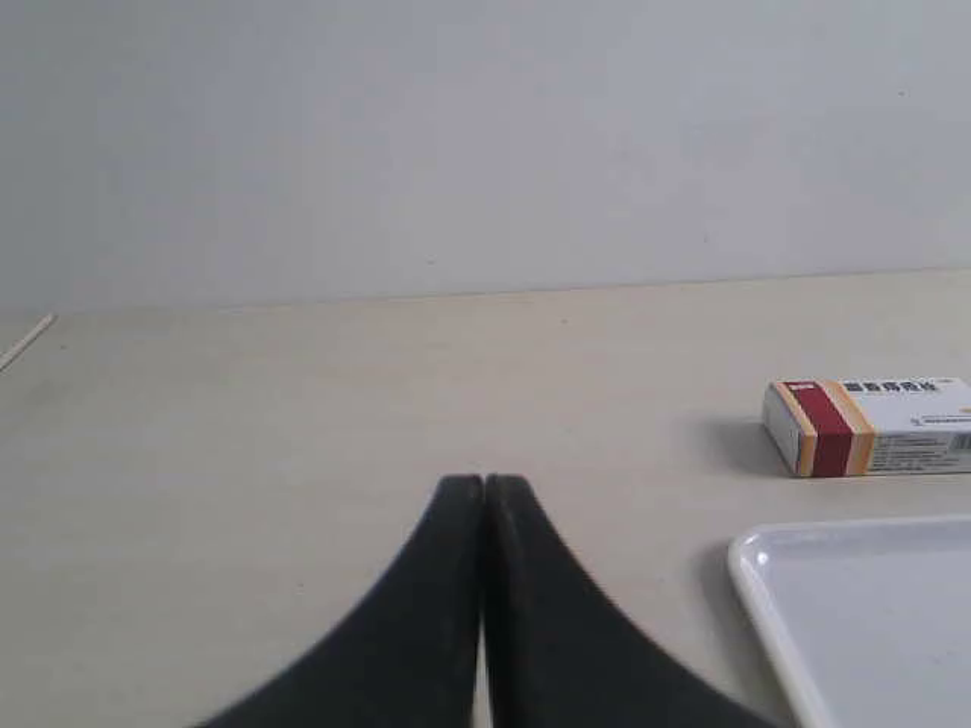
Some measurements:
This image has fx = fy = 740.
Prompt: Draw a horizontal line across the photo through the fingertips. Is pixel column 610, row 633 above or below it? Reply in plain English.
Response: In the photo, pixel column 610, row 633 is below the fingertips.

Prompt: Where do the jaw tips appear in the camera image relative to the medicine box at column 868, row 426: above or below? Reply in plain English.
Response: The jaw tips appear below the medicine box at column 868, row 426 in the camera image.

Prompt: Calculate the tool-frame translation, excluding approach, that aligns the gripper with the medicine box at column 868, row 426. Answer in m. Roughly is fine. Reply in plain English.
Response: To center the medicine box at column 868, row 426 on the tool axis, the gripper moves 0.22 meters to the right and 0.13 meters down.

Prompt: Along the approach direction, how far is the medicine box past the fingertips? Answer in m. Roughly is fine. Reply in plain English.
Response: Only counting the approach direction, the medicine box is forward of the fingertip plane by 0.28 meters.

